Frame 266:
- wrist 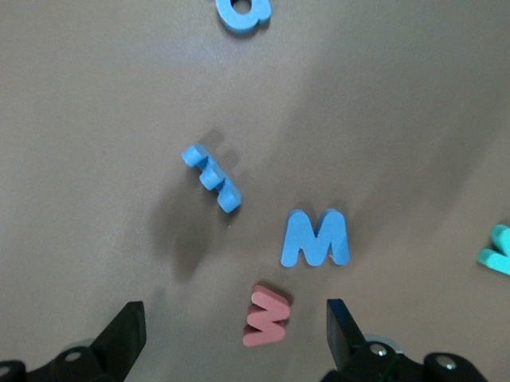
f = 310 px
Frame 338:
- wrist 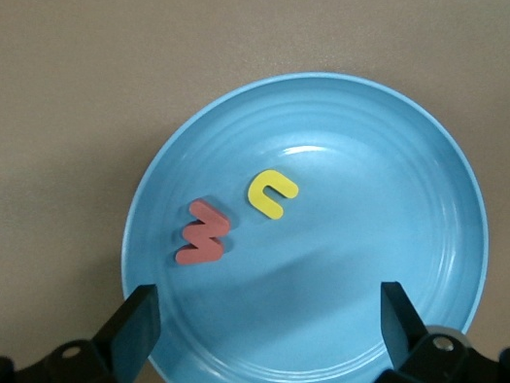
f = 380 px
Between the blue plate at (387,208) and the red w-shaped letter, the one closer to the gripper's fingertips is the red w-shaped letter.
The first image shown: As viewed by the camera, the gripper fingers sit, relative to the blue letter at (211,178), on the right.
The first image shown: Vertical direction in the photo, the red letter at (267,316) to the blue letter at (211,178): up.
